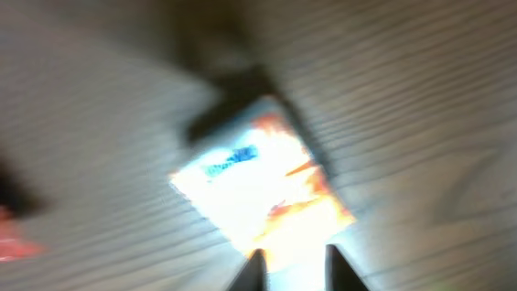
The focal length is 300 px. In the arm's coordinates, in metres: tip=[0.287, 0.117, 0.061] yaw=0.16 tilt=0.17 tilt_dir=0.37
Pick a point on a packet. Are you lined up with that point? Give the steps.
Packet: pixel (251, 179)
Going straight down, the gripper lands at: (274, 202)
Gap right in the picture ≈ -0.010 m
Gap up in the picture ≈ 0.013 m
Picture right, in the arm's axes = (cos(yaw), sin(yaw)) = (cos(0.16), sin(0.16)) = (0.987, 0.159)
Picture up, in the arm's axes = (-sin(yaw), cos(yaw)) = (-0.159, 0.987)
Move = gap right × picture right + gap up × picture up = -0.010 × (0.987, 0.159) + 0.013 × (-0.159, 0.987) = (-0.012, 0.011) m
Goal = tip + move = (0.287, 0.117) + (-0.012, 0.011) = (0.275, 0.128) m
Length of the move = √((-0.012)² + 0.011²) = 0.016 m
Lined up (within 0.02 m)? 0.016 < 0.02, so yes
